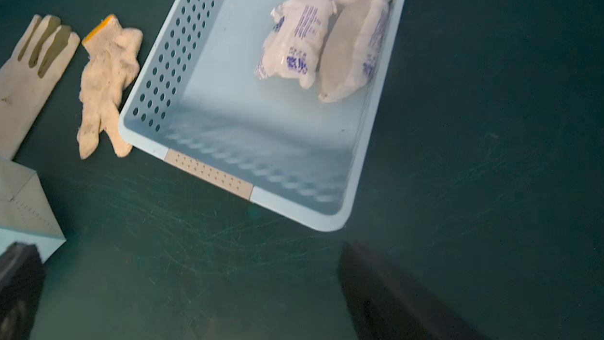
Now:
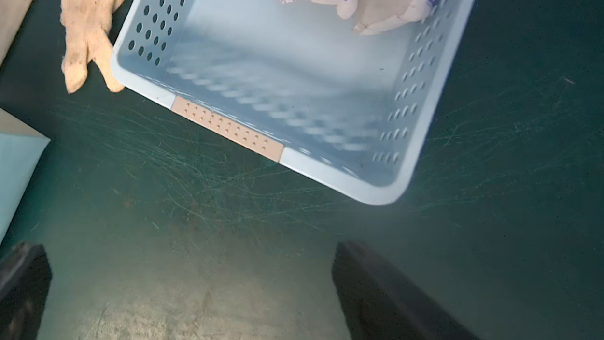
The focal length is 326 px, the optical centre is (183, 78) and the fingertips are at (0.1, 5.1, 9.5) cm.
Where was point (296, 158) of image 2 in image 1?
[264, 195]
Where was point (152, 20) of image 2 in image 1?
[153, 92]
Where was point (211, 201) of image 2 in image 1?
[203, 255]
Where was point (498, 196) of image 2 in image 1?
[451, 239]
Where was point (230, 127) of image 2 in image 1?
[211, 172]
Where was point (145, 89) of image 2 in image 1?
[145, 144]
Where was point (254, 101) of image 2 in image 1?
[239, 161]
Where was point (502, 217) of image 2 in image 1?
[458, 259]
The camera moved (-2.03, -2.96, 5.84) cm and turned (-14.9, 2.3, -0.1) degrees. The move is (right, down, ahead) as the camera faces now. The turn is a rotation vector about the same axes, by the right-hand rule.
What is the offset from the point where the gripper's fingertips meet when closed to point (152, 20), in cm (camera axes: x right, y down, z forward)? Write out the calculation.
In image 1: (153, 92)
Lens distortion: small, but non-square pixels can throw off triangulation
Depth ≈ 29.1 cm
Right of the camera ≈ -2.8 cm
Down from the camera ≈ -4.8 cm
From the fingertips = (right, down, depth) - fingertips = (-2.8, -4.8, 29.1) - (0.1, 5.1, 9.5) = (-2.9, -9.9, 19.6) cm
Would closing now pinch that exact spot? no
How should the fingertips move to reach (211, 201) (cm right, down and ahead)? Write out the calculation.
In image 1: (203, 255)
Lens distortion: small, but non-square pixels can throw off triangulation
Depth ≈ 29.1 cm
Right of the camera ≈ 2.5 cm
Down from the camera ≈ 10.3 cm
From the fingertips = (right, down, depth) - fingertips = (2.5, 10.3, 29.1) - (0.1, 5.1, 9.5) = (2.4, 5.2, 19.6) cm
Would closing now pinch that exact spot? no
